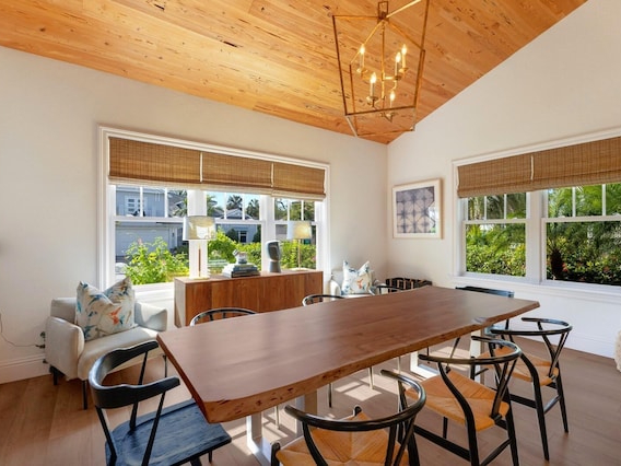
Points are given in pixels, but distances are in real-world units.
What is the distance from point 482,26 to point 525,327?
3.46 meters

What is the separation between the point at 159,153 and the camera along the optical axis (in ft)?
11.3

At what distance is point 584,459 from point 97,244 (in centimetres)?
404

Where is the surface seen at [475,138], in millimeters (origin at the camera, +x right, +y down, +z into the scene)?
(2214, -1276, 4465)

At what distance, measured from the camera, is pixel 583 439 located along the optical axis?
2.08 meters

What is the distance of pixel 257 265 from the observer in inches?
169

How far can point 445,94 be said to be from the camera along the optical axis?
4.57 m

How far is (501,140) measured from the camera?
4.22m

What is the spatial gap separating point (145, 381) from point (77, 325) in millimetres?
752

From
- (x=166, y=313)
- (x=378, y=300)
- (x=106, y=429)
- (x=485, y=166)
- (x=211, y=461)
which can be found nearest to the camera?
(x=106, y=429)

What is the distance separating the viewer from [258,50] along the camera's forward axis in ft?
10.6

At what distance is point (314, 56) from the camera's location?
137 inches

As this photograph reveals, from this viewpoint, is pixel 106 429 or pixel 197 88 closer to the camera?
pixel 106 429

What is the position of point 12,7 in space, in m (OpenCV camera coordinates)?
(-2.26, -1.71, 2.45)

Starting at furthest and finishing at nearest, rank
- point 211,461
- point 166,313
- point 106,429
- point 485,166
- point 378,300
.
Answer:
point 485,166
point 166,313
point 378,300
point 211,461
point 106,429

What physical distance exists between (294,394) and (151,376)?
234 cm

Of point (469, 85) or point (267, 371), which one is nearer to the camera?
point (267, 371)

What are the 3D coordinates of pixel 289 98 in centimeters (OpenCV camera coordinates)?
(-27, -165, 403)

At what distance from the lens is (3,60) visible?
276 cm

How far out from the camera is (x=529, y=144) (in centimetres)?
397

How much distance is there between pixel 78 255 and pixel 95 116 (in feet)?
4.43

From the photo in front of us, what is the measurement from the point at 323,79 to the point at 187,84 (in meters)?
1.52

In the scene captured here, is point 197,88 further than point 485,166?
No
